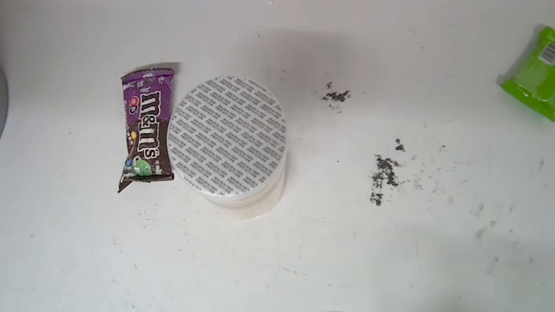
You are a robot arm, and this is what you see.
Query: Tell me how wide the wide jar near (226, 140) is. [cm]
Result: About 8.4 cm
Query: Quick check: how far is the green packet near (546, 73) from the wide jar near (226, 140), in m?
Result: About 0.330 m
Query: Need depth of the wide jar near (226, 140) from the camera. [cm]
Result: About 22.8 cm
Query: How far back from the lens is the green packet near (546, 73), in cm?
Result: About 33.0 cm
